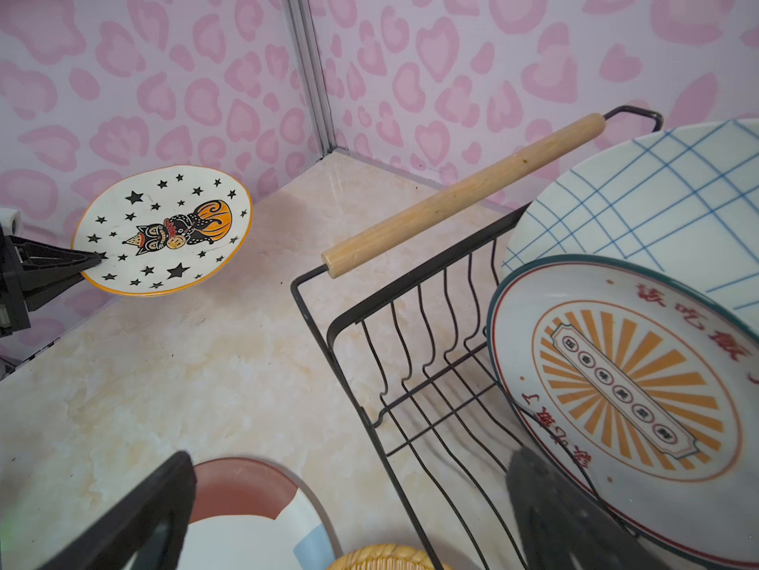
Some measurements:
From the camera's view, which side of the light wooden bar handle, left or right, is farther from the gripper? -> right
Would you disagree or agree with calling it a mistake to say the light wooden bar handle is left of the gripper from the camera's view? -> agree
